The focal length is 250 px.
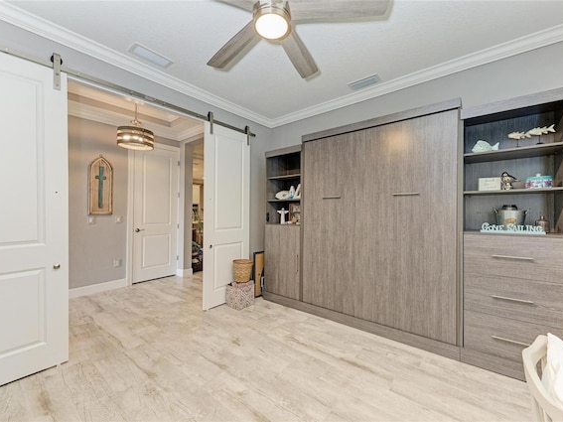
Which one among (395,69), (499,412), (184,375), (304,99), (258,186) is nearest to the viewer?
(499,412)

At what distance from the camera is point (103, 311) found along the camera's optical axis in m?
3.29

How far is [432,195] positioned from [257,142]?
8.89 feet

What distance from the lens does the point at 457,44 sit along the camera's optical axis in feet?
7.25

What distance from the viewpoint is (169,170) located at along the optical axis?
4997 millimetres

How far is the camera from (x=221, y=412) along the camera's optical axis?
162 centimetres

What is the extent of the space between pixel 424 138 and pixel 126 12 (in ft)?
8.81

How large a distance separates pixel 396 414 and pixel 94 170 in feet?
15.7

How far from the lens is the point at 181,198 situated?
510cm

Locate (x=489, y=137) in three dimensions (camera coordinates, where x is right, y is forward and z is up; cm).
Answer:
(196, 230, 69)

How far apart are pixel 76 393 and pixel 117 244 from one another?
115 inches

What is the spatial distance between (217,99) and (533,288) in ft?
12.4

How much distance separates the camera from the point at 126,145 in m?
3.60

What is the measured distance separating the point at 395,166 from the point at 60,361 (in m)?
3.43

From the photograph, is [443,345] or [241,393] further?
[443,345]

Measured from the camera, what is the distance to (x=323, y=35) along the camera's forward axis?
84.8 inches

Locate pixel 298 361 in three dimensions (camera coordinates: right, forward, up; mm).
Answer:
(150, 2154, -1292)

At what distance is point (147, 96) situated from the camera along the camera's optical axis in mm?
2756

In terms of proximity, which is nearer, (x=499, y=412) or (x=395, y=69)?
(x=499, y=412)

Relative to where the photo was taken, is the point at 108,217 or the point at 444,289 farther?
the point at 108,217

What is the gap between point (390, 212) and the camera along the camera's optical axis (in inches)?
99.1

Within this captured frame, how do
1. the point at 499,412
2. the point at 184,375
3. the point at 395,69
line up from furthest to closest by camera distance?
the point at 395,69 → the point at 184,375 → the point at 499,412

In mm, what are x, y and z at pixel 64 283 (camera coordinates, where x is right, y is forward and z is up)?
(-1793, 2160, -600)
